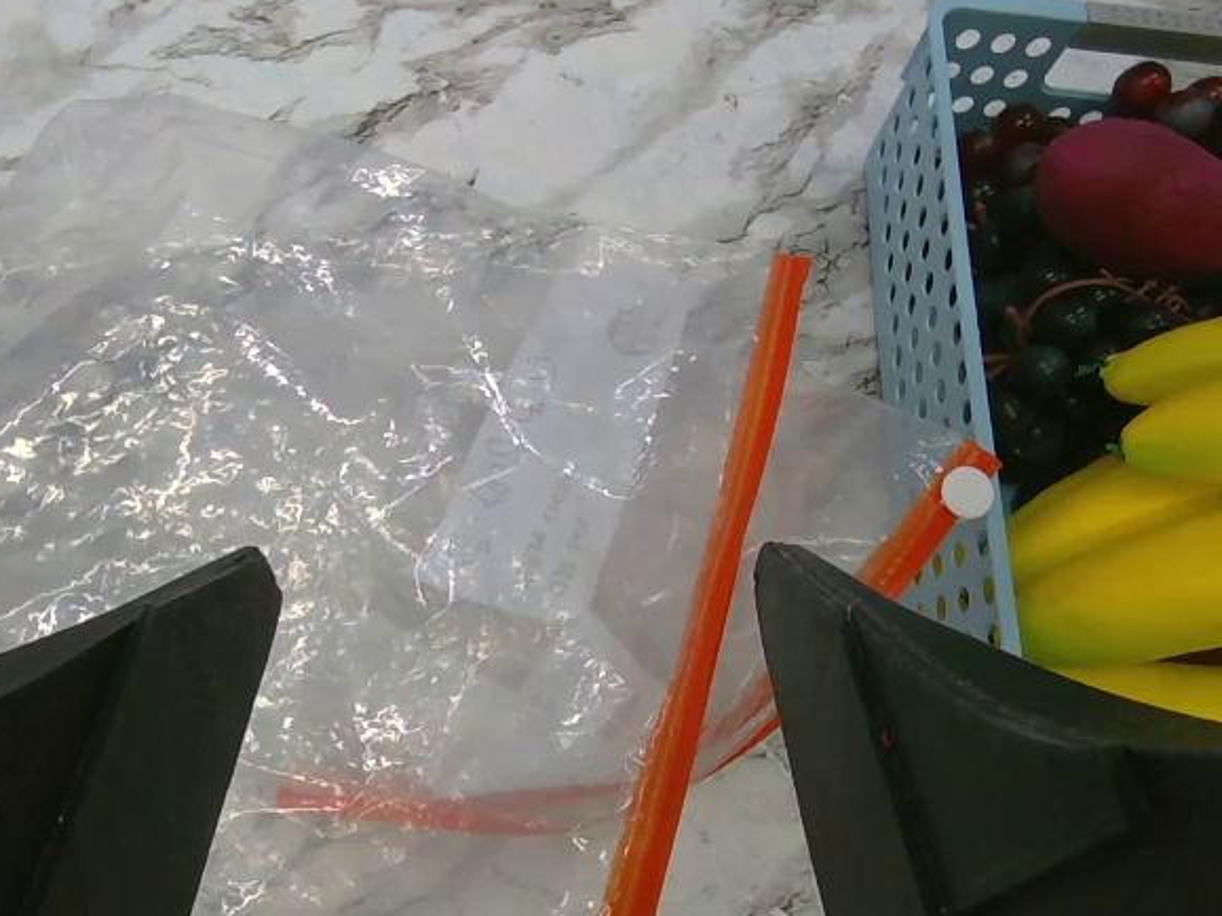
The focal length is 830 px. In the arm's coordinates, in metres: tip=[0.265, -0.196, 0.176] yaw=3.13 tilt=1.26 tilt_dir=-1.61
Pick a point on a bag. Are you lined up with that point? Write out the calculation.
Bag: at (235, 332)
Spot straight below the gripper: (501, 679)
Gap right in the image ≈ -0.111 m
Gap up in the image ≈ 0.137 m
Image right, in the arm's axes = (cos(yaw), sin(yaw)) = (cos(3.13), sin(3.13)) = (-1.000, 0.012)
Image up, in the arm's axes = (-sin(yaw), cos(yaw)) = (-0.012, -1.000)
Move = gap right · image right + gap up · image up = -0.111 · (-1.000, 0.012) + 0.137 · (-0.012, -1.000) = (0.109, -0.138) m
Goal = tip + move = (0.265, -0.196) + (0.109, -0.138) = (0.374, -0.334) m
Distance to move = √(0.109² + (-0.138)²) = 0.176 m
Lined up (within 0.02 m)? 0.176 ≥ 0.02, so no
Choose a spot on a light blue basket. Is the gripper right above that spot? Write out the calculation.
Light blue basket: at (990, 47)
Spot straight below the gripper: (501, 679)
Gap right in the image ≈ 0.194 m
Gap up in the image ≈ 0.239 m
Image right, in the arm's axes = (cos(yaw), sin(yaw)) = (cos(3.13), sin(3.13)) = (-1.000, 0.012)
Image up, in the arm's axes = (-sin(yaw), cos(yaw)) = (-0.012, -1.000)
Move = gap right · image right + gap up · image up = 0.194 · (-1.000, 0.012) + 0.239 · (-0.012, -1.000) = (-0.197, -0.237) m
Goal = tip + move = (0.265, -0.196) + (-0.197, -0.237) = (0.068, -0.433) m
Distance to move = √((-0.197)² + (-0.237)²) = 0.308 m
Lined up (within 0.02 m)? 0.308 ≥ 0.02, so no
